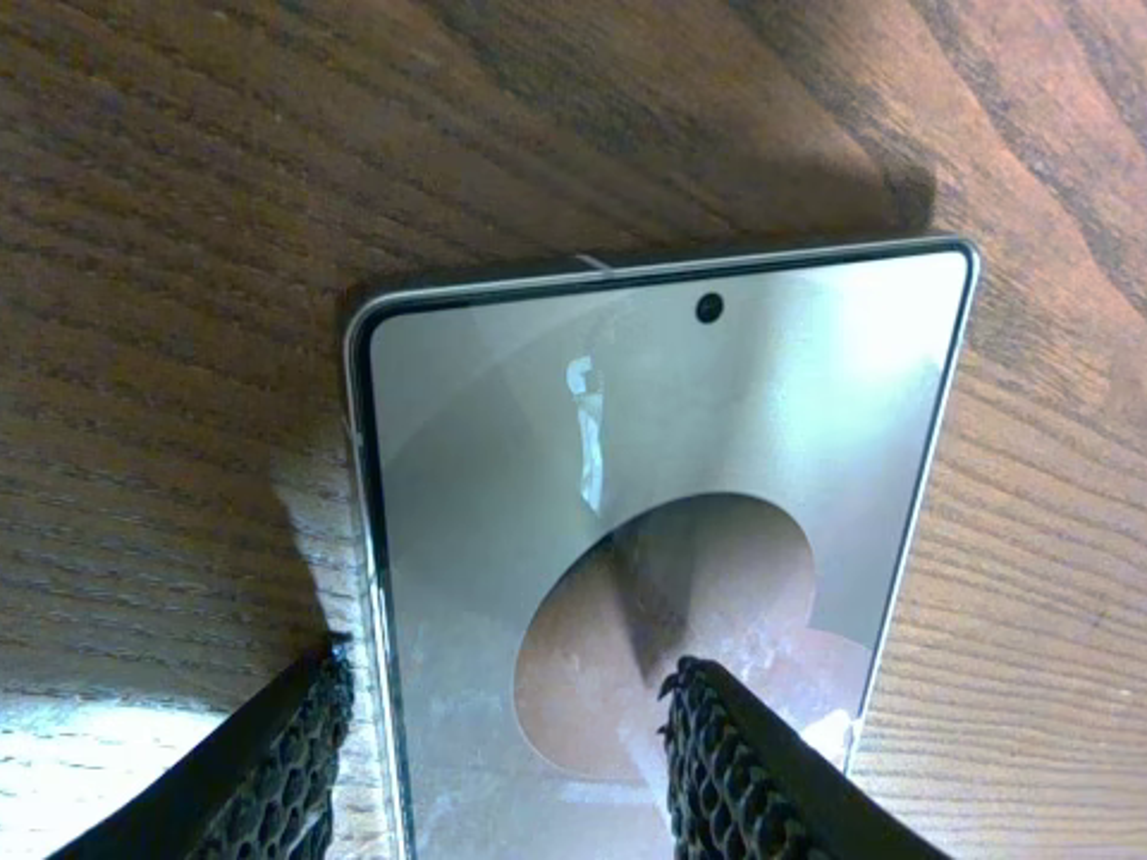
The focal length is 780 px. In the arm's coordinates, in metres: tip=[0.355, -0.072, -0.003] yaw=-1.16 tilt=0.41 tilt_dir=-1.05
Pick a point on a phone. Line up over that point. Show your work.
Phone: at (646, 426)
Going straight down, the gripper lands at: (490, 693)
Gap right in the image ≈ 0.018 m
Gap up in the image ≈ 0.035 m
Image right, in the arm's axes = (cos(yaw), sin(yaw)) = (cos(-1.16), sin(-1.16)) = (0.399, -0.917)
Image up, in the arm's axes = (-sin(yaw), cos(yaw)) = (0.917, 0.399)
Move = gap right · image right + gap up · image up = 0.018 · (0.399, -0.917) + 0.035 · (0.917, 0.399) = (0.039, -0.003) m
New position = tip + move = (0.355, -0.072) + (0.039, -0.003) = (0.394, -0.075) m
Length of the move = √(0.039² + (-0.003)²) = 0.039 m
Already lined up (within 0.02 m)? 0.039 ≥ 0.02, so no
